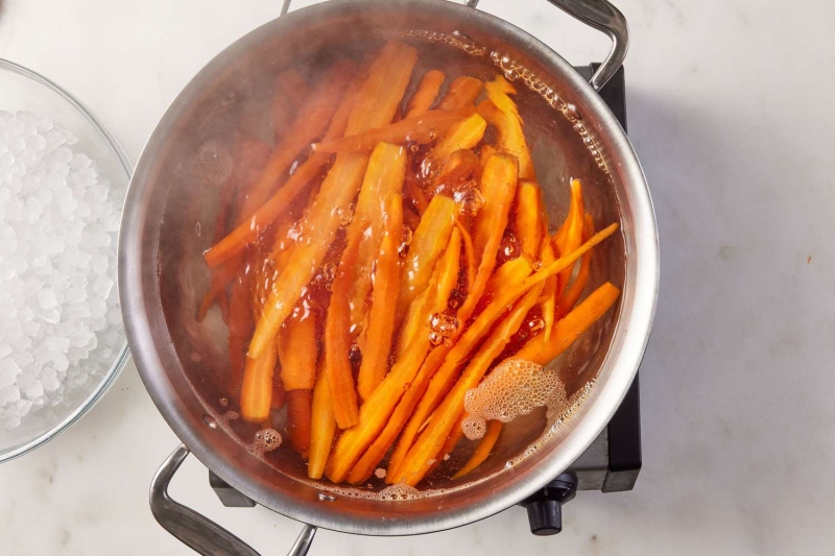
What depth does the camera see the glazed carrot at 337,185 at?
53.9 centimeters.

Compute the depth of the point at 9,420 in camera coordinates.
63.7 centimeters.

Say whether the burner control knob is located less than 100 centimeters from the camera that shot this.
Yes.

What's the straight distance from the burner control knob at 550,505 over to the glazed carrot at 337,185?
22.1 centimeters.

